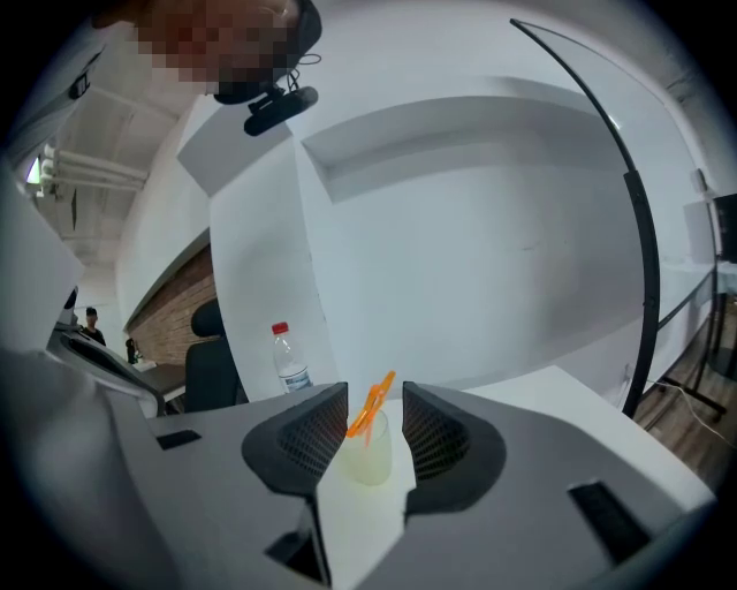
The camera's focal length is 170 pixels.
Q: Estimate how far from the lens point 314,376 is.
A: Approximately 36.3 cm
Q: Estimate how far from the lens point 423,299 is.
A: Approximately 47.8 cm
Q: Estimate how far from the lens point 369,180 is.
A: Approximately 49.8 cm
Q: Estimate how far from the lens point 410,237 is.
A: Approximately 47.9 cm
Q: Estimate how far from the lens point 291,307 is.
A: Approximately 36.8 cm
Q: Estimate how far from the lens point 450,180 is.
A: Approximately 43.9 cm
